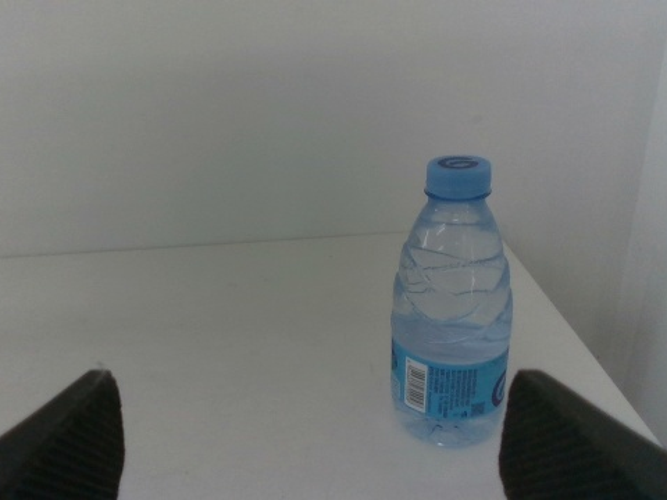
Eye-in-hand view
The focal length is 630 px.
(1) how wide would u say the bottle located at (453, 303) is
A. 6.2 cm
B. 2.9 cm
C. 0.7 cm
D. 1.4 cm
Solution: A
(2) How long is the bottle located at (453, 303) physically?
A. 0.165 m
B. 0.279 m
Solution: A
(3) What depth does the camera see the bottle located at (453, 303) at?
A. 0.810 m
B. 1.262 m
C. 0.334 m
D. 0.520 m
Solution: C
